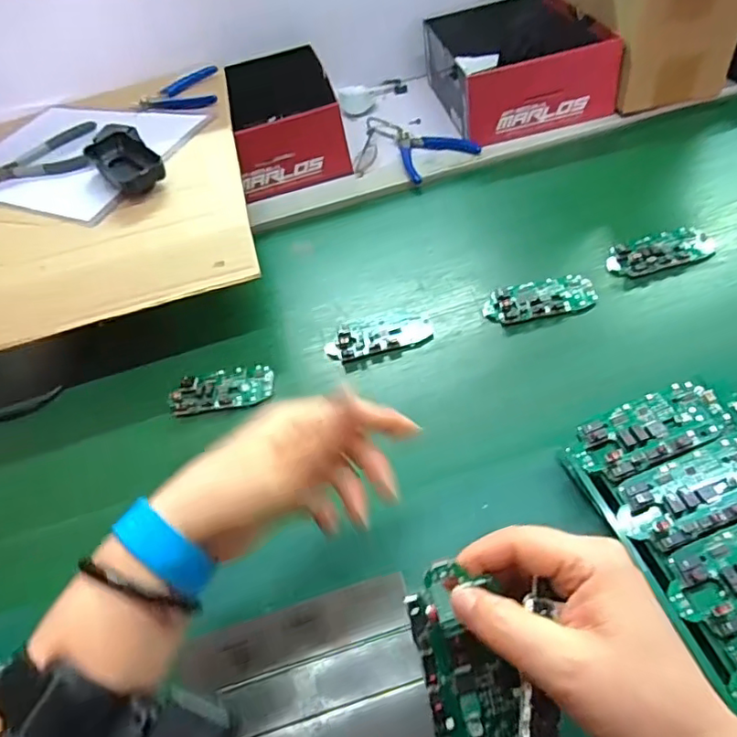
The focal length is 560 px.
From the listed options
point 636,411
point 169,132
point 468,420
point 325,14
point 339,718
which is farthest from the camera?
point 325,14

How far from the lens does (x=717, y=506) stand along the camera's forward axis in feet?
1.08

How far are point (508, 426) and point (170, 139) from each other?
1.613 ft

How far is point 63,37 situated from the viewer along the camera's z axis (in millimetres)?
807

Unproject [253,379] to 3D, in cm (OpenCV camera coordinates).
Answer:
(-10.5, 1.0, 51.0)

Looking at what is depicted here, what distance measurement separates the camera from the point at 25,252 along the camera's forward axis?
539 millimetres

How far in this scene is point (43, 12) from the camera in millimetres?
781

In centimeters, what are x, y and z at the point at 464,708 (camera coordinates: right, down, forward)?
(4.4, 15.7, 25.8)

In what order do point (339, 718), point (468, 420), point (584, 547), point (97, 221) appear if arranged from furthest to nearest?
1. point (97, 221)
2. point (468, 420)
3. point (339, 718)
4. point (584, 547)

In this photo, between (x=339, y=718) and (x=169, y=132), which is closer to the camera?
(x=339, y=718)

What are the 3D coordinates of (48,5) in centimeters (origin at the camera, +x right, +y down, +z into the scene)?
(-44.7, -50.6, 77.9)

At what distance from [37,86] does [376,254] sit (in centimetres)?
59.8

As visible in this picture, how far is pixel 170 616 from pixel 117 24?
88.9 cm

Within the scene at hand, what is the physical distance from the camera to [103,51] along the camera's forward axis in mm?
838

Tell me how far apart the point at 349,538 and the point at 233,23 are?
81.8cm

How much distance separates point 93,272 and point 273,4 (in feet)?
1.92

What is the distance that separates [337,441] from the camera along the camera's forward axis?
278 millimetres

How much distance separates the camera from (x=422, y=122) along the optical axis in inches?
30.05

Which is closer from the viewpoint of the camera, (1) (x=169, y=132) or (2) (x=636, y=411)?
(2) (x=636, y=411)

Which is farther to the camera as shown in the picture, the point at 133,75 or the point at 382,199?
the point at 133,75

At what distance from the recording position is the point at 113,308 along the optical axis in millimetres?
505

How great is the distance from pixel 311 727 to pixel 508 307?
1.180 ft

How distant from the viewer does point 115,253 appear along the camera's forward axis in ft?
1.76
